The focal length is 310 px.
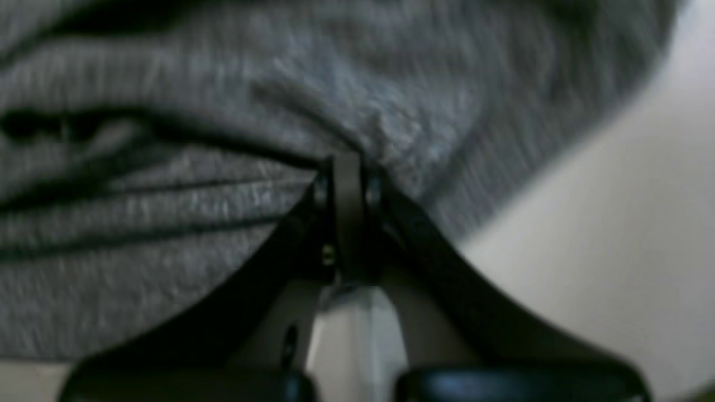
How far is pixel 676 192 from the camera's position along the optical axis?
12.3 cm

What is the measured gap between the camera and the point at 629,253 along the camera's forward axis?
122 millimetres

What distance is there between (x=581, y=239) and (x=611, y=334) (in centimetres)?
4.1

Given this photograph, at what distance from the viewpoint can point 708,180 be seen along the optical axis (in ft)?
0.406

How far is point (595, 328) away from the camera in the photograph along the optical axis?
0.402 feet

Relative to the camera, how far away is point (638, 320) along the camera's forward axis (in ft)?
0.404

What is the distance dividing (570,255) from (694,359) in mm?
74

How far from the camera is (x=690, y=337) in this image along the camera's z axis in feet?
0.414

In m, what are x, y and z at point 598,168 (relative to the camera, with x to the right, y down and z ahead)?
(0.097, -0.013, 0.123)

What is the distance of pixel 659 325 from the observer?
0.124 m

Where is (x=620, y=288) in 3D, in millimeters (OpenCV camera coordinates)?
(106, 35, 122)

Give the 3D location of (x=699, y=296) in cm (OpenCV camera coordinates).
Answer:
(14.3, 4.0, 12.6)

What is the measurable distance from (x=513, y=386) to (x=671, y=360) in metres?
0.150

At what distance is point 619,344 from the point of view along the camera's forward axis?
0.404ft

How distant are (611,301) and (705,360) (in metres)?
0.056

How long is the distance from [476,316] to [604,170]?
11.0cm

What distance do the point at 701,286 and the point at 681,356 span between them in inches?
1.21

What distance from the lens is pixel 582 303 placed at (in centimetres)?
12.2
